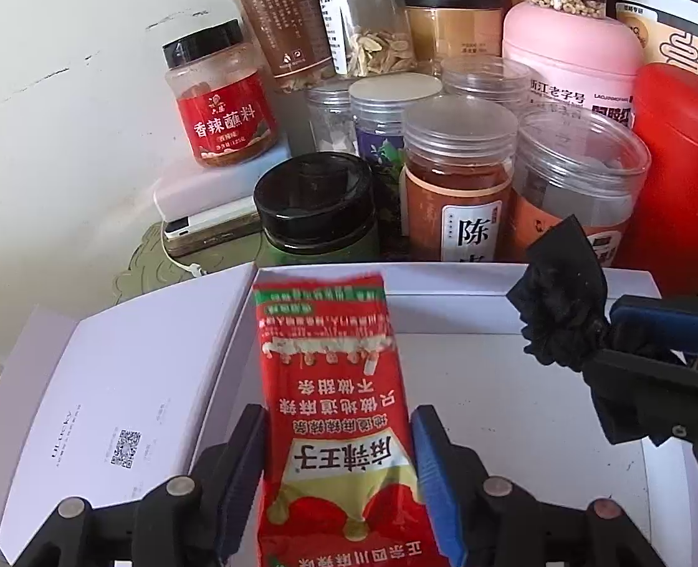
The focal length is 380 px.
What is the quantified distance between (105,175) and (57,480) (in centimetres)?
27.8

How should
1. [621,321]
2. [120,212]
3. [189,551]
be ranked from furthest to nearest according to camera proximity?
[120,212]
[621,321]
[189,551]

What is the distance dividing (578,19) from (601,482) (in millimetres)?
272

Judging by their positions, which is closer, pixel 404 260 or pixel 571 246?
pixel 571 246

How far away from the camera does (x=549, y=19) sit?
177mm

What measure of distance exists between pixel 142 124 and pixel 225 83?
0.112 metres

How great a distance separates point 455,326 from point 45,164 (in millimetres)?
396

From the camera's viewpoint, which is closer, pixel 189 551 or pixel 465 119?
pixel 189 551

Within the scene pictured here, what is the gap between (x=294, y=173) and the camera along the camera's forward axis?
0.233m

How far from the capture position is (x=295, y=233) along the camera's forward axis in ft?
0.691

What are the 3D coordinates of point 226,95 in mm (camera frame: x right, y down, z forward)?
(-85, -135, 240)

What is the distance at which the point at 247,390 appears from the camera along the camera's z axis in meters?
0.188

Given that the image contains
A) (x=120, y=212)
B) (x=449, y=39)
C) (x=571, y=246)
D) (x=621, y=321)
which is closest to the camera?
(x=621, y=321)

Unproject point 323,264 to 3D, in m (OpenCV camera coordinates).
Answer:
(-0.014, -0.011, 0.219)

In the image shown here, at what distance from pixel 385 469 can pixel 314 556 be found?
35mm

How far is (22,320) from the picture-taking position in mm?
392

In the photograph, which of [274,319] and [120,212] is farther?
[120,212]

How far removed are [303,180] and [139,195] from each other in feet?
0.704

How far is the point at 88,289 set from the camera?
39.2cm

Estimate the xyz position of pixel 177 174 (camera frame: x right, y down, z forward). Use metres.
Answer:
(-0.143, -0.094, 0.291)

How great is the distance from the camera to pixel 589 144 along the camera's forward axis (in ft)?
0.572

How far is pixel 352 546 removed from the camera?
0.092 m

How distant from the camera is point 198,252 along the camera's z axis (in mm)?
313
